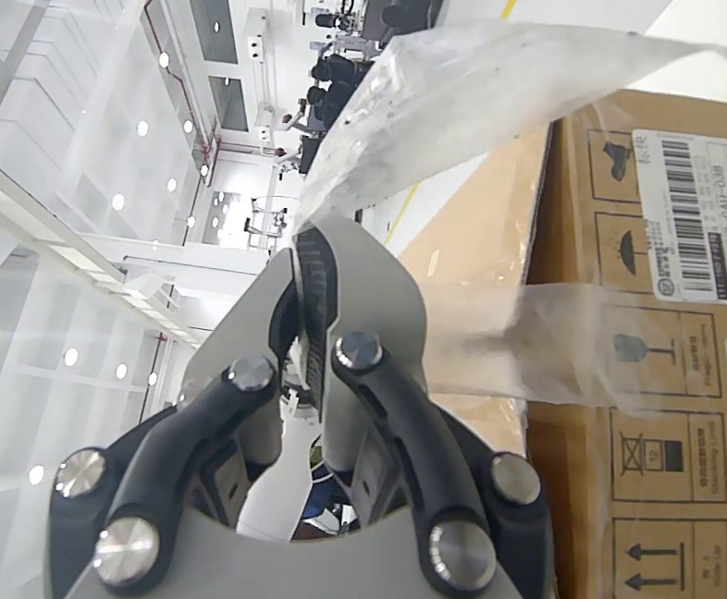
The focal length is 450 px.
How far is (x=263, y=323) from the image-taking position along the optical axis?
10.0cm

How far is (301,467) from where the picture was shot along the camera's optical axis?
570 mm

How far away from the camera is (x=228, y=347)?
0.094 m

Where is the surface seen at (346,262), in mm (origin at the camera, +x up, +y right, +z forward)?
(9, -5, 107)

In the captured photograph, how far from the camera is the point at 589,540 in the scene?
160 millimetres

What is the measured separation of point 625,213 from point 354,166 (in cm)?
12.1

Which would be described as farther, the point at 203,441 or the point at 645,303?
the point at 645,303

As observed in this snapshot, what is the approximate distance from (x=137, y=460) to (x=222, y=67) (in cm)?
760.1

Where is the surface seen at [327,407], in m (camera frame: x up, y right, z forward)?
(-0.021, -0.008, 0.091)

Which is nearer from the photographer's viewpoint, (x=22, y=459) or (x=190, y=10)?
(x=22, y=459)

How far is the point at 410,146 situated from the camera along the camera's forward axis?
0.118 meters

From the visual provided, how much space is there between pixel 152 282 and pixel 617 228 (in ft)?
20.868

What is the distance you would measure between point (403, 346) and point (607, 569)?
12.6 centimetres

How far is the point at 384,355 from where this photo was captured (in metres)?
0.088

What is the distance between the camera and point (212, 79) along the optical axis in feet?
21.501

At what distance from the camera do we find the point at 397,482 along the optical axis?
0.076 meters

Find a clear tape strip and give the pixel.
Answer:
[476, 92]

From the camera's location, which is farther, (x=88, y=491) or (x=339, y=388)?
(x=339, y=388)
